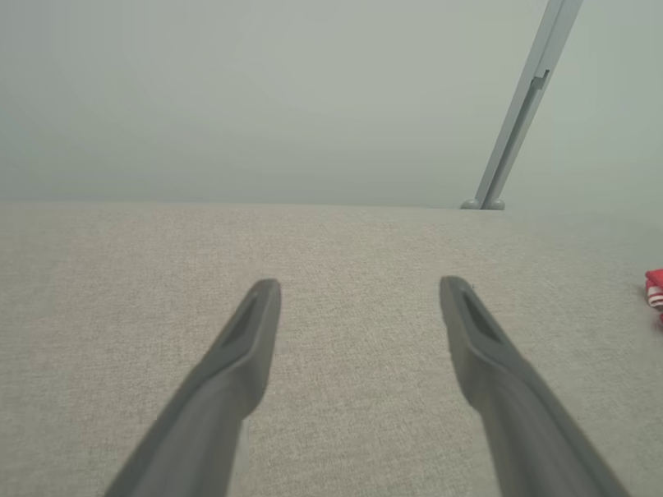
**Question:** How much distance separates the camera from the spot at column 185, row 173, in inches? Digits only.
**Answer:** 28.3

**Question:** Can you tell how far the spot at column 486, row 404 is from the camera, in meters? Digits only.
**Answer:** 0.072

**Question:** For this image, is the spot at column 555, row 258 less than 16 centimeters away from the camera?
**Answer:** No

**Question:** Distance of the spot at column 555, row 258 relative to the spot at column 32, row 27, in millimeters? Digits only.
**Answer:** 722

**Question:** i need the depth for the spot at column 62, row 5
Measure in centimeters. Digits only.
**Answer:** 55.5

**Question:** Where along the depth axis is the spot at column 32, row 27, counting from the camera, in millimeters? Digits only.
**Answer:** 562

